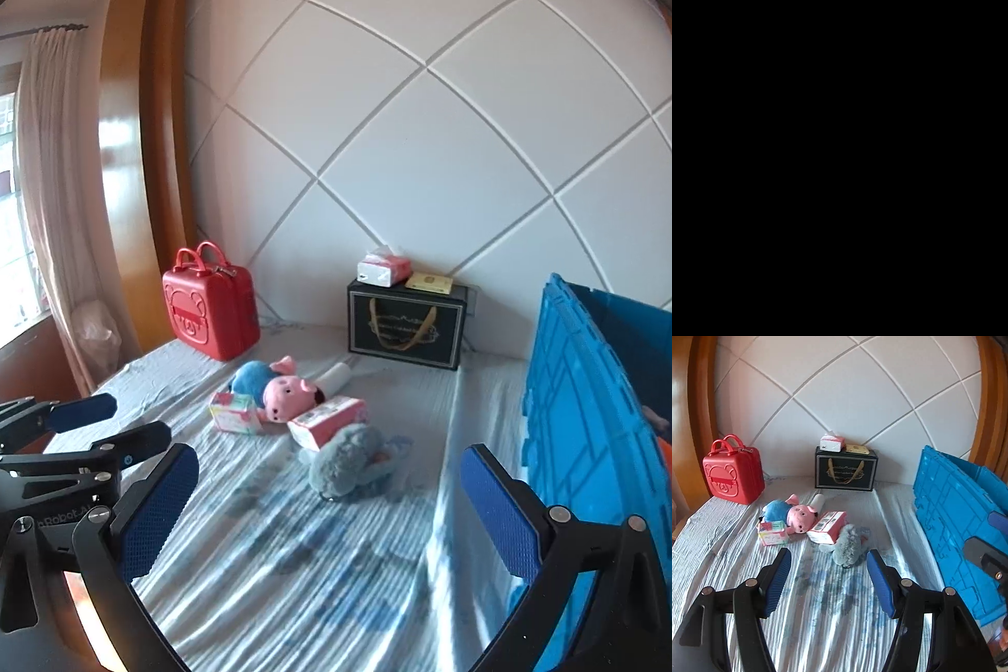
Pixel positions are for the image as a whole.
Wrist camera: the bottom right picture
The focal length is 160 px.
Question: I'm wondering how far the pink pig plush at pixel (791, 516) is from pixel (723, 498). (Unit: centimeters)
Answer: 41.6 centimeters

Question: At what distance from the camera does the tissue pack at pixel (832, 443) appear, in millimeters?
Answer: 645 millimeters

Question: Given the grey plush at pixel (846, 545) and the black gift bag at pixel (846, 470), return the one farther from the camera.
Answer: The black gift bag

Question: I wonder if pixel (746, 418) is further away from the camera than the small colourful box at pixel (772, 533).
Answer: Yes

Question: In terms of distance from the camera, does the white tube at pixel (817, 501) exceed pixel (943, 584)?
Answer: Yes

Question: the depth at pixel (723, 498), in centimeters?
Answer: 60.0 centimeters

